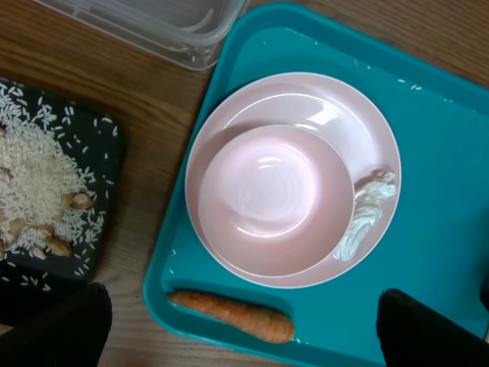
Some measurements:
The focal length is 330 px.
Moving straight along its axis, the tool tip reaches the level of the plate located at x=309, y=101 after 20.5 centimetres.
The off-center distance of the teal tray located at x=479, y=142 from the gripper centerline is 22.2 centimetres to the right.
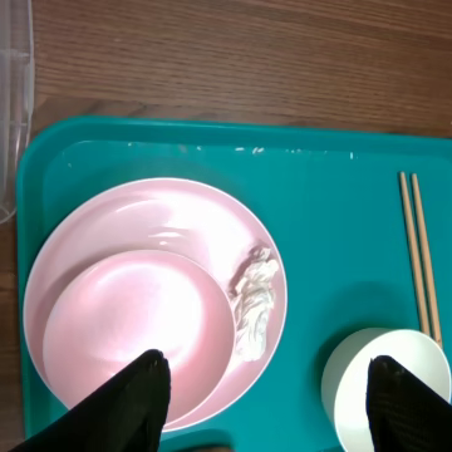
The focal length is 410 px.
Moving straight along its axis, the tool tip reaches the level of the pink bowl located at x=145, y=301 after 17.6 centimetres.
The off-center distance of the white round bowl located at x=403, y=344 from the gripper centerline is 11.3 centimetres to the right.
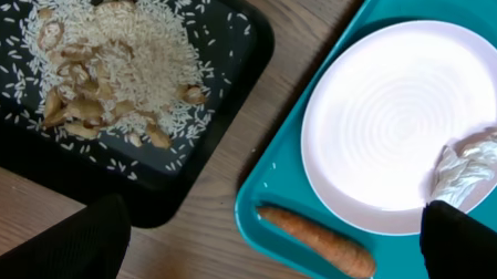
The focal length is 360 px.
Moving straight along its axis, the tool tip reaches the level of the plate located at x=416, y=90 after 19.6 centimetres.
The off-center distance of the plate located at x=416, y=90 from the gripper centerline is 11.6 centimetres to the right.
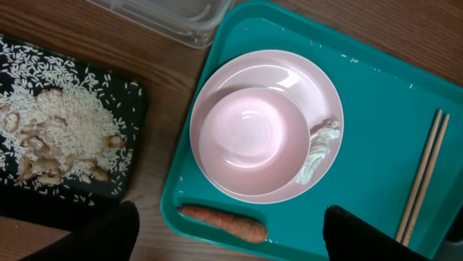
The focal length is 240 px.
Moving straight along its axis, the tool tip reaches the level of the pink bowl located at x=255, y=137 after 18.9 centimetres.
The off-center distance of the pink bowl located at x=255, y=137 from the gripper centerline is 2.9 centimetres to the right.
